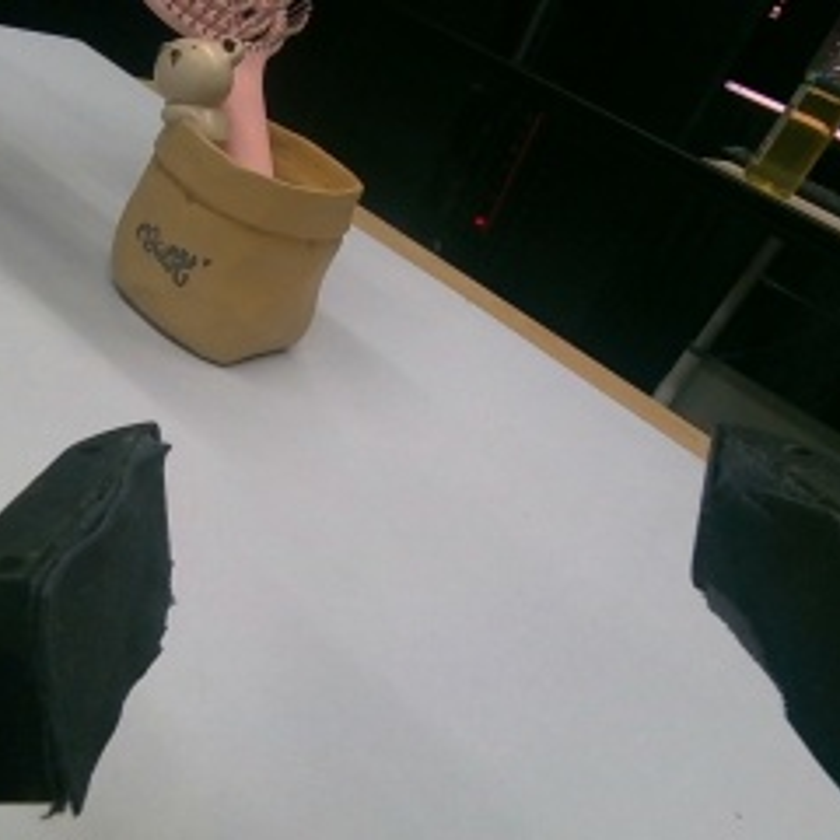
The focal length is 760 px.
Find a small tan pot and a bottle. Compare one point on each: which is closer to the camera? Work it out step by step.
Small tan pot: at (229, 232), depth ~ 26.6 cm
Bottle: at (824, 103), depth ~ 107.5 cm
Compare the depths: 26.6 < 107.5
Closer: small tan pot
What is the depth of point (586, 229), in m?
1.69
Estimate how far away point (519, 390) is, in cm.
38.7
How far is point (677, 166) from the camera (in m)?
1.05
